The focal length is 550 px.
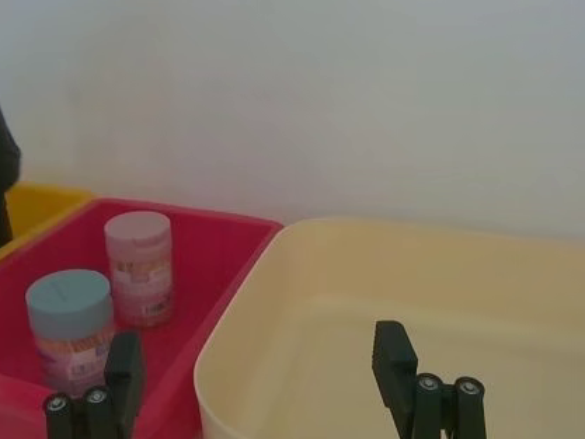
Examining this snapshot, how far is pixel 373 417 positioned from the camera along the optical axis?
351mm

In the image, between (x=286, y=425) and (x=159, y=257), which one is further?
(x=159, y=257)

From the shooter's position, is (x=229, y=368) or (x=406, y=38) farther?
(x=406, y=38)

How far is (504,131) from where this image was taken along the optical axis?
0.437 meters

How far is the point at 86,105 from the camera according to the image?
0.516m

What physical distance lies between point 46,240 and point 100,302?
0.130 m

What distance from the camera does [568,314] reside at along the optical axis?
419 mm

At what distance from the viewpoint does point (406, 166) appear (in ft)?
1.532

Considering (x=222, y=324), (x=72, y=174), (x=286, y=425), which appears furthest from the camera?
(x=72, y=174)

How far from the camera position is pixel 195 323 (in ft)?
1.405

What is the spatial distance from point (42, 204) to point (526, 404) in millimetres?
424

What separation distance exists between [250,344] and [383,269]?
138 mm

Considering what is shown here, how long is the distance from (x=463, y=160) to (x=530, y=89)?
0.070 m

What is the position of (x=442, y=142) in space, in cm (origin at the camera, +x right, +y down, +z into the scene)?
(11.8, -6.1, 45.2)

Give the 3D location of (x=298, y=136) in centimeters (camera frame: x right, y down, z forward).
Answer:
(0.4, -7.1, 48.0)

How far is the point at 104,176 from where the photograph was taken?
0.541 m

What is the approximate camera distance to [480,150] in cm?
44.7

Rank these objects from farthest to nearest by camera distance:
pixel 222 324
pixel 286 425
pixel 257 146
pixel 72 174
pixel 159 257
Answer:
pixel 72 174
pixel 257 146
pixel 159 257
pixel 286 425
pixel 222 324

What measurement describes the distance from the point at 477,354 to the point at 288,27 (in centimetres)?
28.8

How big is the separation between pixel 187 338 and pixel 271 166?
17.3cm

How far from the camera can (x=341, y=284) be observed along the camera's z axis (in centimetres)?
45.3

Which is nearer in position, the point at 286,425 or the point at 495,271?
the point at 286,425

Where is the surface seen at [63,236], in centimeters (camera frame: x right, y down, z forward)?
(-18.4, 1.4, 42.8)
